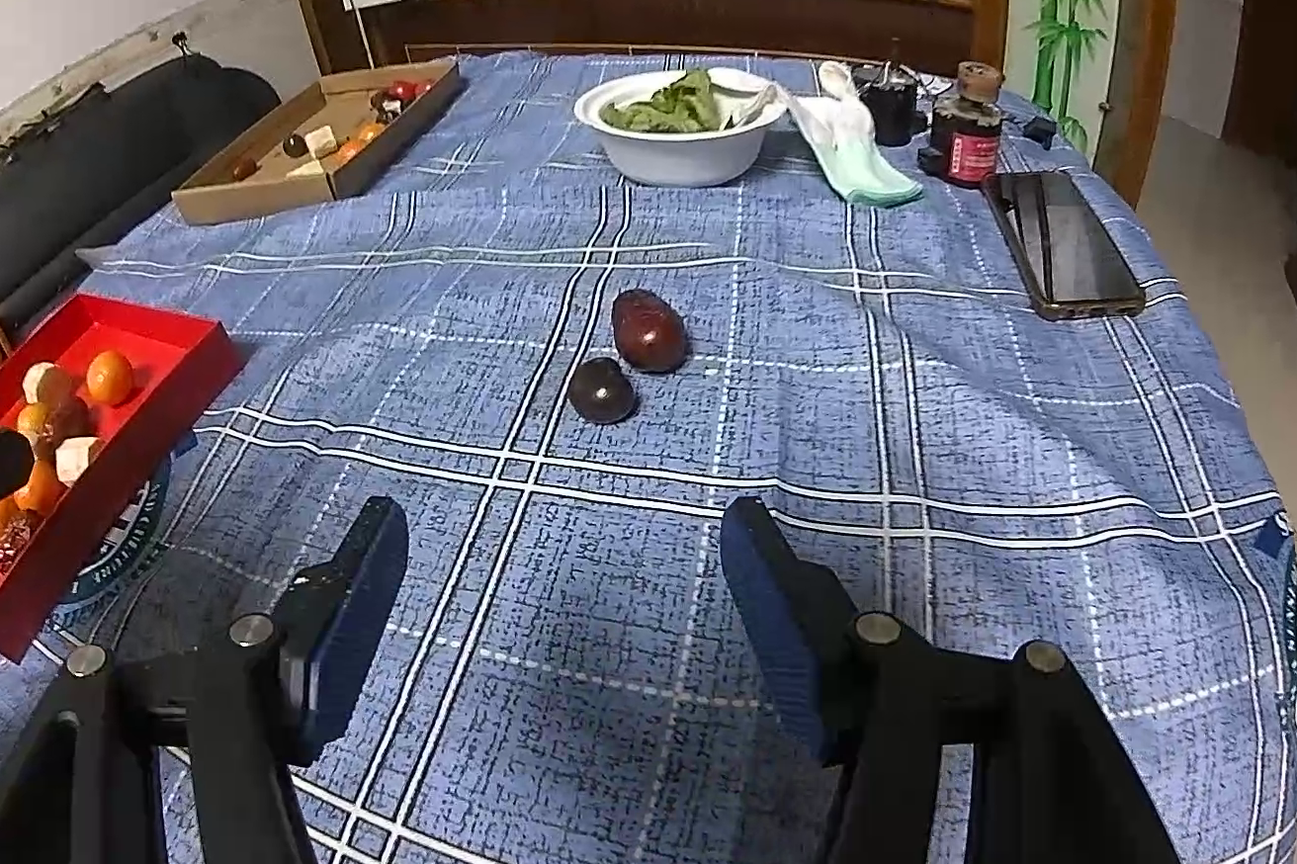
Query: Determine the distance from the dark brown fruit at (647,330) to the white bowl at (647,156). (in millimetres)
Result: 164 millimetres
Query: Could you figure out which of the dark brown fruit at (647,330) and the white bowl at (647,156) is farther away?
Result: the white bowl
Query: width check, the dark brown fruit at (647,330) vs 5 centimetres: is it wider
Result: no
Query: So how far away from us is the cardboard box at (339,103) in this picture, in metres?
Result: 0.678 metres
